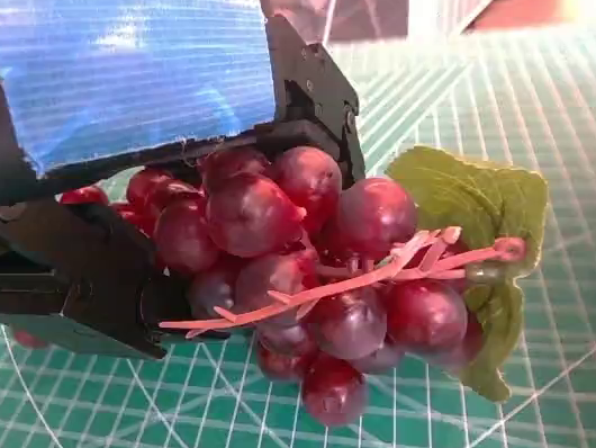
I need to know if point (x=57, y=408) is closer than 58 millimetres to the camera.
Nope.

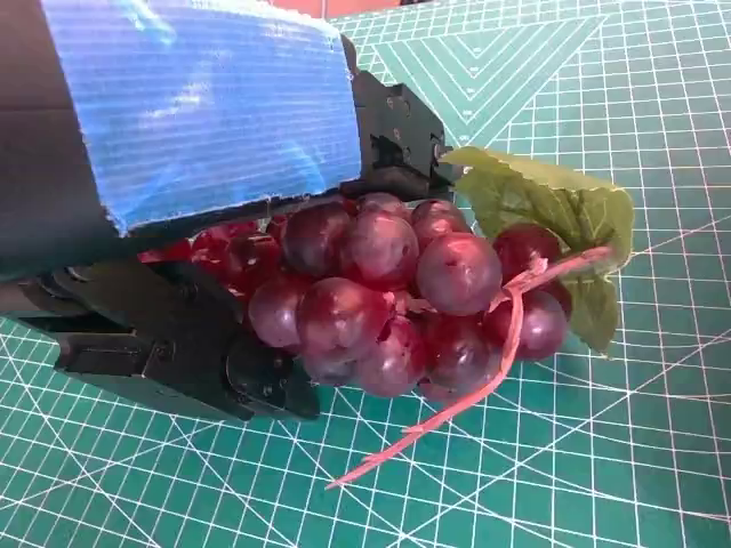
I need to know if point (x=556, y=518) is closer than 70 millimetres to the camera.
Nope.

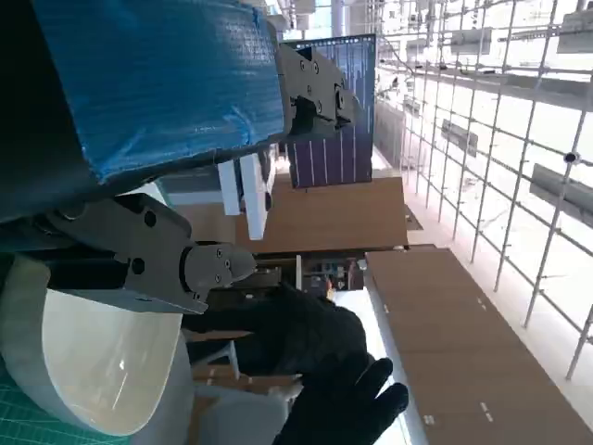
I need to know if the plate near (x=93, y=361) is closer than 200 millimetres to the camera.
Nope.

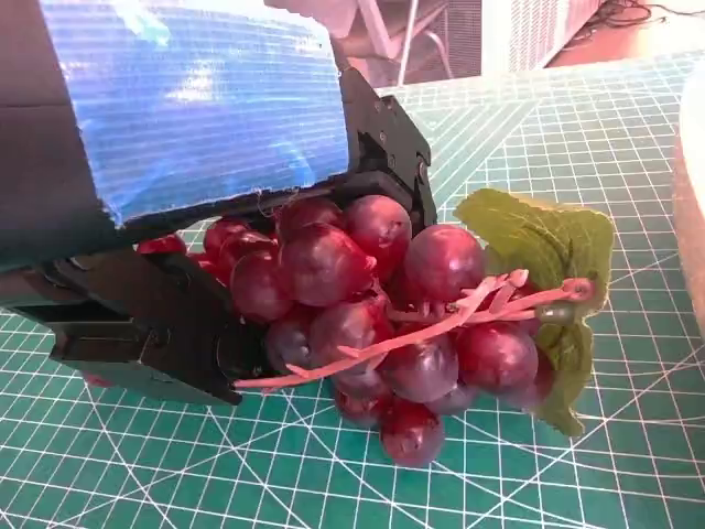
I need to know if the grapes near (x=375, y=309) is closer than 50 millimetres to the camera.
Nope.

